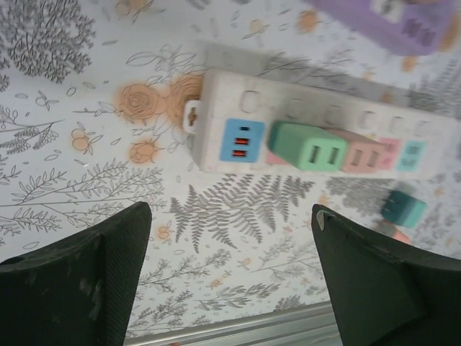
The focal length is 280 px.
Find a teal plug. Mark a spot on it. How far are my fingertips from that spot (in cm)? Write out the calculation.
Where the fingertips would meet: at (230, 209), depth: about 14.9 cm
Teal plug: at (306, 147), depth: about 19.2 cm
Ahead = object depth - fingertip depth = 19.2 - 14.9 = 4.3 cm
Right of the fingertips: about 5.2 cm
Down from the fingertips: about -3.7 cm
Straight-line distance = sqrt(ahead^2 + right^2 + down^2) = sqrt(4.3^2 + 5.2^2 + (-3.7)^2) = 7.7 cm
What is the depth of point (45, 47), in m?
0.178
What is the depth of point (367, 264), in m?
0.087
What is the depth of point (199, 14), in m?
0.204
